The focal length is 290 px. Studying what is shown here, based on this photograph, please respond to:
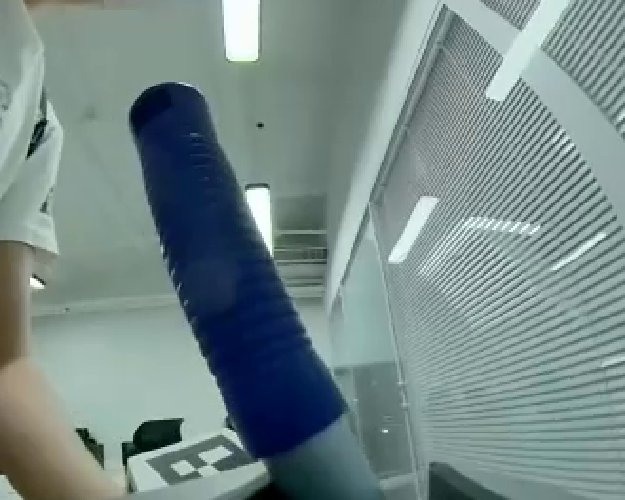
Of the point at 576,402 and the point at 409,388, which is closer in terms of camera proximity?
the point at 576,402

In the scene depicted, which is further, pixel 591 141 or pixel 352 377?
pixel 352 377

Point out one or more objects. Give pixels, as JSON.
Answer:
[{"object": "pole", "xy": [320, 445]}]

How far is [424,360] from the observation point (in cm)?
110.3

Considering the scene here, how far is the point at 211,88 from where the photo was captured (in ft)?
8.221

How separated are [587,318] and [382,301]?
4.156 feet

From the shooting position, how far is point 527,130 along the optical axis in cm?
60.2

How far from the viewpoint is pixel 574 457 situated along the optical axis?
343 millimetres

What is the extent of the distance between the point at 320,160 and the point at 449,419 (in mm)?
2983

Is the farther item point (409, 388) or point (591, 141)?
point (409, 388)

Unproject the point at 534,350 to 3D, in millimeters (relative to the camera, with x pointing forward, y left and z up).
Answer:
(531, -536, -222)

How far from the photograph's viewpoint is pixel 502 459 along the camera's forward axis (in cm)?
55.7

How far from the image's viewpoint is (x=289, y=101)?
273.2 cm

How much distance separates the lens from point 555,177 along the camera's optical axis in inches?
20.36

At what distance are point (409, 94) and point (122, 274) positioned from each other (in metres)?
4.631

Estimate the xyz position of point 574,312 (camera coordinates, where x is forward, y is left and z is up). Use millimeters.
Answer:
(437, -544, -103)

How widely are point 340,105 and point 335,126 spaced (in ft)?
0.790

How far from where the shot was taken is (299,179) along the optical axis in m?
3.509
